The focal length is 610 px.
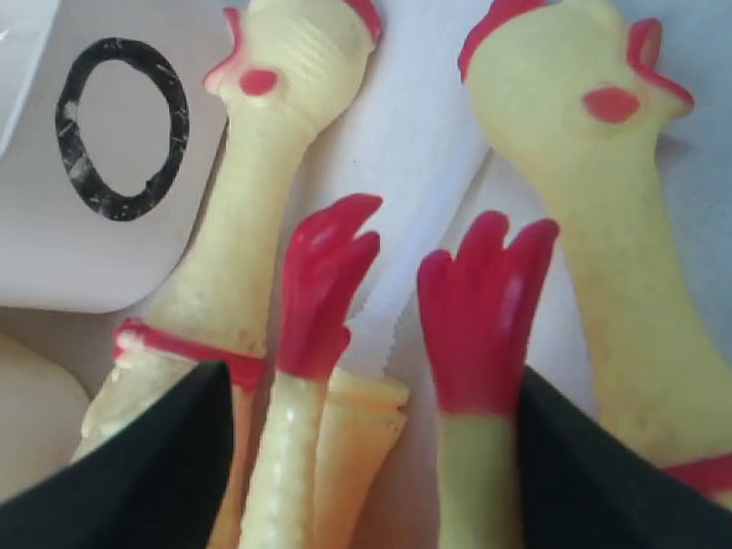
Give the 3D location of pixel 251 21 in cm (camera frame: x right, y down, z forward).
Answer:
(-4.2, -9.2, 21.8)

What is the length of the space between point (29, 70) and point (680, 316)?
0.191m

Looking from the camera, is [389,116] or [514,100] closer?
[514,100]

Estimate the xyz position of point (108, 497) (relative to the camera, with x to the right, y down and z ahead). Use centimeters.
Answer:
(-3.0, 2.6, 7.2)

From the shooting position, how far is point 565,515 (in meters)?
0.086

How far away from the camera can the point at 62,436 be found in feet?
0.832

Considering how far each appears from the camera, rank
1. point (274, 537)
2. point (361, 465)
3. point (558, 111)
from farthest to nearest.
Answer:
1. point (361, 465)
2. point (558, 111)
3. point (274, 537)

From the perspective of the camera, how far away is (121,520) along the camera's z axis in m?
0.070

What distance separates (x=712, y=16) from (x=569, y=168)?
0.247 feet

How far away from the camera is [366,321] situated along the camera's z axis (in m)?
0.220

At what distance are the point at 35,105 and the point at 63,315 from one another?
0.467ft

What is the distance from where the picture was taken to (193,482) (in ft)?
0.320

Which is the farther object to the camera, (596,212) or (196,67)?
(196,67)

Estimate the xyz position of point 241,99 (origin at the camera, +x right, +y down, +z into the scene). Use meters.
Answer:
(-0.044, -0.062, 0.213)

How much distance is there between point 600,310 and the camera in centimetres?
14.5

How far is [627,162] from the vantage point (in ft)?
0.503

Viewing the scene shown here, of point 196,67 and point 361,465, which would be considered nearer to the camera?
point 361,465

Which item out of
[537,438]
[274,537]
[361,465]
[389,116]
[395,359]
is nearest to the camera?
[537,438]

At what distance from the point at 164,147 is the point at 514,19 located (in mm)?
136

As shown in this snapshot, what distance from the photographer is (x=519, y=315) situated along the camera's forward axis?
10.1 centimetres

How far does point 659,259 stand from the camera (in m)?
0.145

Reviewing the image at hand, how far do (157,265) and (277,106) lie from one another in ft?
0.295

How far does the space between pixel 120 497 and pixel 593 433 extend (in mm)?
65
